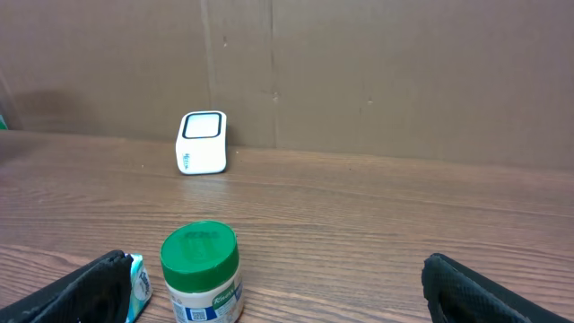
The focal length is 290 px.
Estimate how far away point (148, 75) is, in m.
0.664
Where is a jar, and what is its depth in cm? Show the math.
Position in the image: (200, 251)
Endpoints: (164, 277), (239, 268)
Size in the image = sqrt((239 - 164)**2 + (277 - 268)**2) = 76 px
Physical size ~ 6.1 cm
Depth = focal length * physical size / size in the image = 290 * 6.1 / 76 = 23.3 cm
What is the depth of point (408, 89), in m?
0.546
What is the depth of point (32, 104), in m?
0.790
